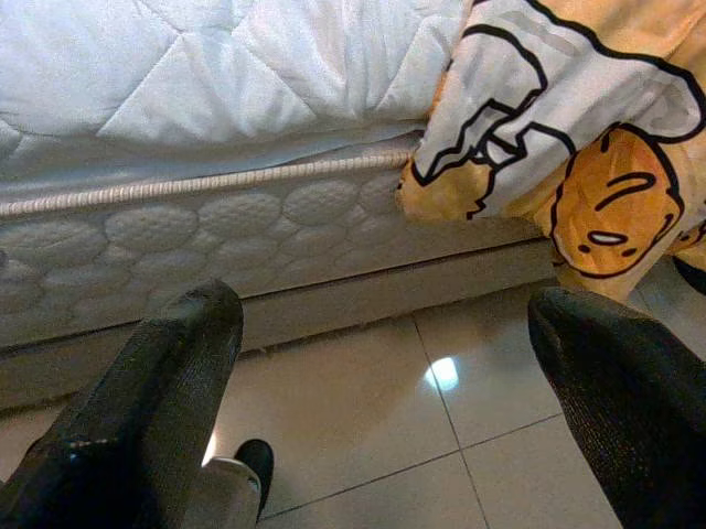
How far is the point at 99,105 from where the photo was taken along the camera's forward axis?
26.4 cm

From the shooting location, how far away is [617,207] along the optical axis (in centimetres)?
40.0

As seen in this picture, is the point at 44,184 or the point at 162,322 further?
the point at 44,184

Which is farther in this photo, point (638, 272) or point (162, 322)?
point (638, 272)

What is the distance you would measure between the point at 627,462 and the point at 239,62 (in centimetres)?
29.2

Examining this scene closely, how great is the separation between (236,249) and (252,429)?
41.2cm

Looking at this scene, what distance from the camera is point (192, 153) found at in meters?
0.30

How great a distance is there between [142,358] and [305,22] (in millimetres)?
289

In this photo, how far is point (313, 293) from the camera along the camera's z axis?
0.56 m

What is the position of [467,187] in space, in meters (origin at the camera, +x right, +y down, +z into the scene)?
(0.096, -0.061, 0.377)

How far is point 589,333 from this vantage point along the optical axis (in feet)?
0.26

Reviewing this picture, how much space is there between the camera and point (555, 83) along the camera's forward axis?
1.123ft

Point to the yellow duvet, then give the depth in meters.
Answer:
(574,143), 0.378 meters

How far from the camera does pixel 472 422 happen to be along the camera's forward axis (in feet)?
2.60

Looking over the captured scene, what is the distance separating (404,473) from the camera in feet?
2.40

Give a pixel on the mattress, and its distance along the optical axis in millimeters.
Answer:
(221, 220), 358 millimeters

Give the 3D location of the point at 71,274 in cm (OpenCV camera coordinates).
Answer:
(-22.9, 1.2, 35.9)

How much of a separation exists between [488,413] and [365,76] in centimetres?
68.3

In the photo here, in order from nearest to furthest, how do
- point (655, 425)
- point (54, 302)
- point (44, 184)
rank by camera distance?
point (655, 425)
point (44, 184)
point (54, 302)
